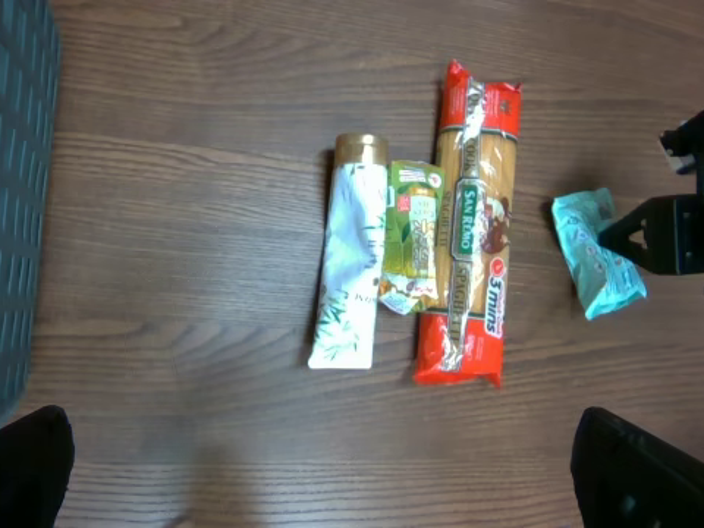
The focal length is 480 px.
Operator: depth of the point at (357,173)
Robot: 41.8 cm
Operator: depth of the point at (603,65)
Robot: 57.0 cm
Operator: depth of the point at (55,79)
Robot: 35.8 cm
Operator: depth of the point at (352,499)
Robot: 44.6 cm
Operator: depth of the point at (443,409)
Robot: 47.9 cm
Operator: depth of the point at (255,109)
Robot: 44.9 cm
